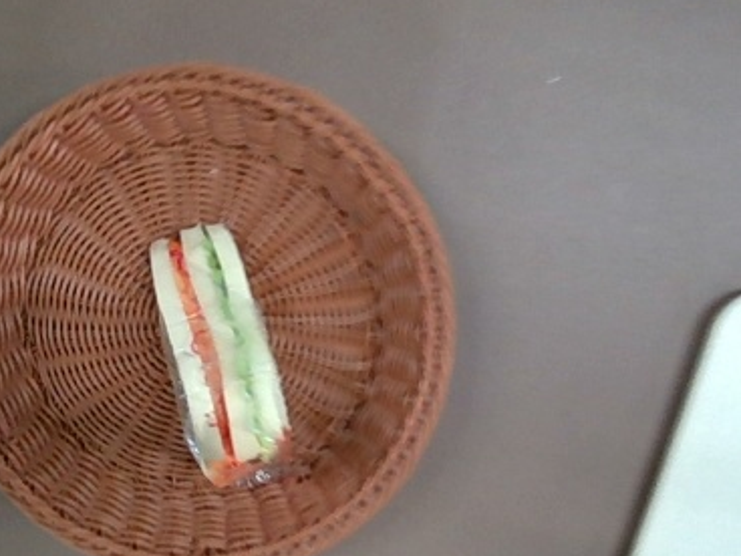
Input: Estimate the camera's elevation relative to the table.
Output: 49.0 centimetres
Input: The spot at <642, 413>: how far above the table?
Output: 0.0 centimetres
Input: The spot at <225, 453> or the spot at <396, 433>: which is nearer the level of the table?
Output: the spot at <396, 433>
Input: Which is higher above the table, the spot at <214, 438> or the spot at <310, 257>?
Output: the spot at <214, 438>
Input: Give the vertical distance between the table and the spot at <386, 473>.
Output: 5.6 centimetres
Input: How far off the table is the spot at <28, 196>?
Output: 3.2 centimetres
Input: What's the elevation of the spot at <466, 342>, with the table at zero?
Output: 0.0 centimetres
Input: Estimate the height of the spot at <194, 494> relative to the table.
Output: 1.7 centimetres
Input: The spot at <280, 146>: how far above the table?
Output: 2.6 centimetres
